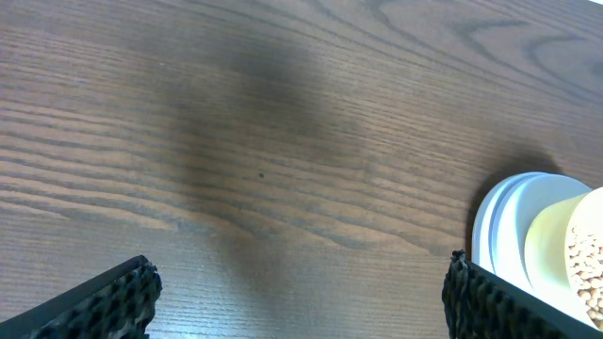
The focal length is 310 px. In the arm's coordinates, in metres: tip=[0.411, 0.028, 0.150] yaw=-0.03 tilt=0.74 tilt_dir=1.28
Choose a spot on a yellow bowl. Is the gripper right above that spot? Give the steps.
Yellow bowl: at (577, 211)
Going straight down, the gripper lands at: (255, 259)
Error right in the picture: about 0.228 m
Error up in the picture: about 0.038 m
Picture right, in the arm's axes = (cos(yaw), sin(yaw)) = (cos(-0.03), sin(-0.03)) = (1.000, -0.030)
Picture up, in the arm's axes = (-sin(yaw), cos(yaw)) = (0.030, 1.000)
Move = error right * picture right + error up * picture up = 0.228 * (1.000, -0.030) + 0.038 * (0.030, 1.000) = (0.229, 0.031) m
New position = tip + move = (0.411, 0.028) + (0.229, 0.031) = (0.640, 0.059) m
Length of the move = sqrt(0.229^2 + 0.031^2) = 0.231 m
Lined up (within 0.02 m)? 0.231 >= 0.02, so no
